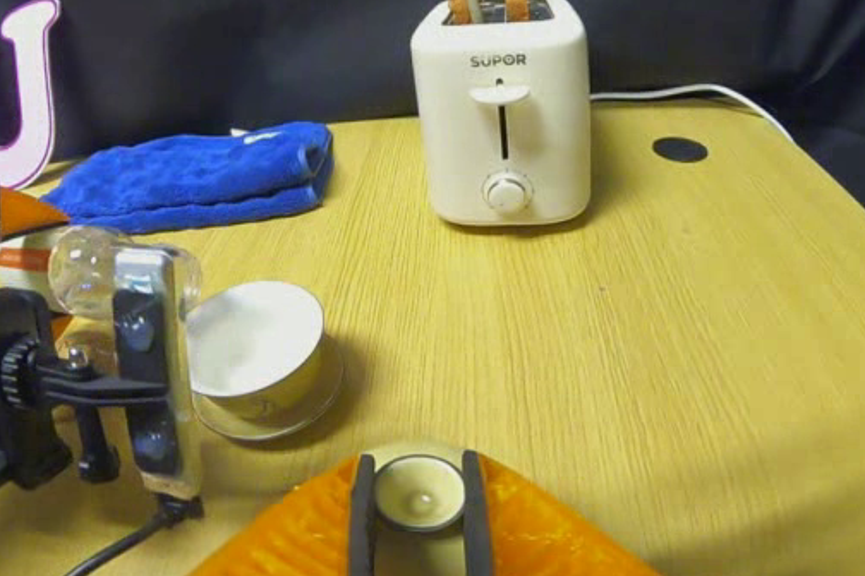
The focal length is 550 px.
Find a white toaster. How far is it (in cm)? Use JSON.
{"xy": [500, 64], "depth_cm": 34.2}
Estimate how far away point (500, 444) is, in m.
0.26
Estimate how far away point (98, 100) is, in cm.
67.0
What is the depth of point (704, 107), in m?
0.59
